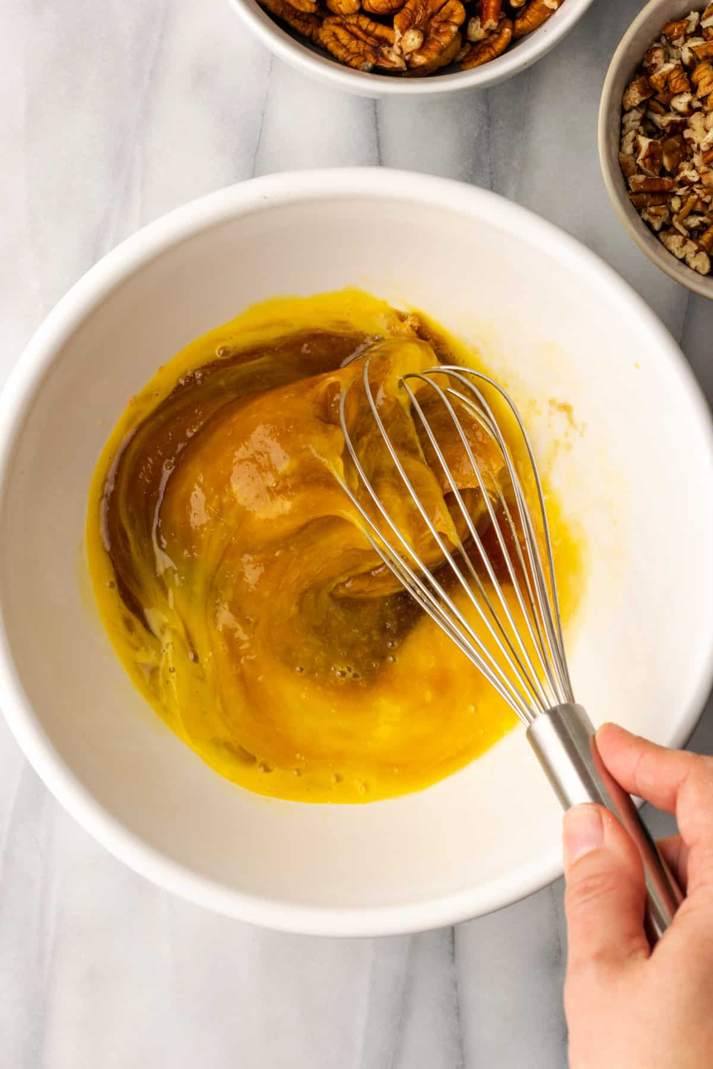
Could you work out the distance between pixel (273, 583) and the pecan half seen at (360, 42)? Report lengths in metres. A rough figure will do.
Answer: 0.20 m.
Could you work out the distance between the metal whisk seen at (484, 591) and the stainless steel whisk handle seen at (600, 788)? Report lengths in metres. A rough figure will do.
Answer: 0.10 m.
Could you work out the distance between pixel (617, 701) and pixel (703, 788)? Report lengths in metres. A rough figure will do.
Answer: 0.07 m.
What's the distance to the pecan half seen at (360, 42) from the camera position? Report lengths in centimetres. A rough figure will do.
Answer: 46 cm.
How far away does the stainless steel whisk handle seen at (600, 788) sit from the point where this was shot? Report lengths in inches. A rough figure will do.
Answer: 15 in.
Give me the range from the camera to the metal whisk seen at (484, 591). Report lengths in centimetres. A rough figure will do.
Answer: 46 cm.
